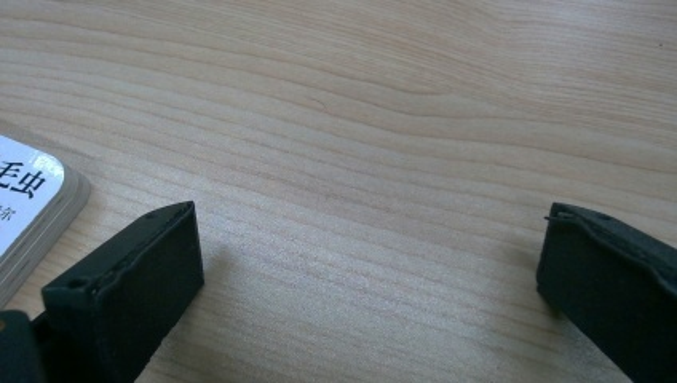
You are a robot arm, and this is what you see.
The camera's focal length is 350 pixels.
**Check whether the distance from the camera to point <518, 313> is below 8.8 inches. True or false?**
true

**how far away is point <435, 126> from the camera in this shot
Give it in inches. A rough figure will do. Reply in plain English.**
The camera is 5 inches from point <435, 126>.

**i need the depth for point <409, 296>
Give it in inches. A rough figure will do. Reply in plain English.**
Its depth is about 4 inches.

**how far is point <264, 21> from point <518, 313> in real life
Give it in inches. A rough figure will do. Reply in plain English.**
Close to 5 inches.

